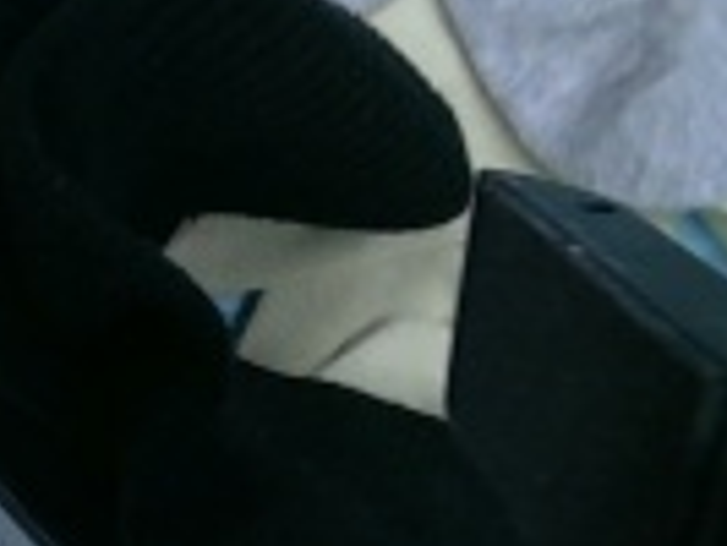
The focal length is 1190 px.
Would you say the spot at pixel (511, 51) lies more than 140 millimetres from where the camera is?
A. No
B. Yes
B.
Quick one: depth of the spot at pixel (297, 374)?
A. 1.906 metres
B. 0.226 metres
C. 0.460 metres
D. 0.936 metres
B.
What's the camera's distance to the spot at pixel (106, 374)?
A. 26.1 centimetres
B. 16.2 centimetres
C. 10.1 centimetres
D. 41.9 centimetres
B.
